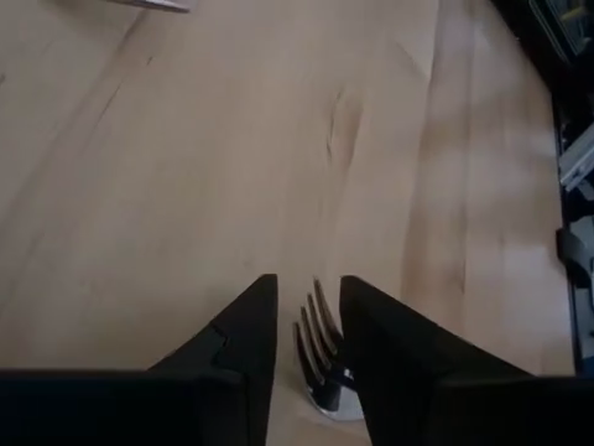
The surface at (104, 188): more than 4 centimetres from the lens or not? (yes/no)
yes
For the surface at (34, 310) and the surface at (342, 371), whose distance to the camera is larger?
the surface at (342, 371)
Estimate the camera's range to the surface at (360, 428). Give it in cm.
about 12.3 centimetres
What's the depth to the surface at (124, 68)? Give it in cm.
about 9.2 centimetres
What's the range from the camera to the surface at (74, 200)? Give it in cm.
about 8.0 centimetres
